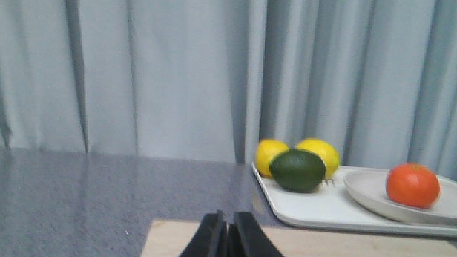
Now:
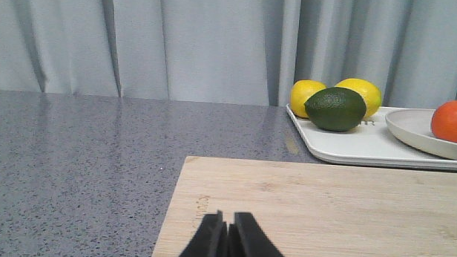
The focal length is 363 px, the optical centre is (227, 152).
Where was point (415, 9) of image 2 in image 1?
[367, 79]
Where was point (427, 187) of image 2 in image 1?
[383, 253]
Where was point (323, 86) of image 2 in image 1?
[286, 147]
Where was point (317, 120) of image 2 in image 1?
[281, 180]
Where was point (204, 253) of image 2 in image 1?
on the gripper
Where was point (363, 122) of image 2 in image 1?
[323, 181]
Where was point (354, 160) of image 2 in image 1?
[316, 223]
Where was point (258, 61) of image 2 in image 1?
[225, 121]
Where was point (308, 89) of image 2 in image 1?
[272, 149]
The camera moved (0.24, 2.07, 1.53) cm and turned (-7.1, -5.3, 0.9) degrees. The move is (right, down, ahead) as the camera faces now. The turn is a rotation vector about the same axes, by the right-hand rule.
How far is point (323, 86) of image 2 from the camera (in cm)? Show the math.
In image 1: (286, 147)
Lens distortion: small
Without the rotation = (286, 147) rotated by (7.1, 5.3, -0.9) degrees = (321, 100)
Parallax in y = 100 − 86 = 14 px
Pixels from centre = 100 − 152 = -52 px
Depth = (focal length × move down − pixels from centre × move ahead) / parallax = (363 × 2.07 − (-52) × 1.53) / 14 = (751.41 − (-79.56)) / 14 = 830.97 / 14 = 59.4 cm
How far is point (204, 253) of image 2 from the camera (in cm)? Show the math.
In image 1: it moves with the camera, so can't triangulate
Estimated depth ≈ 9.2 cm
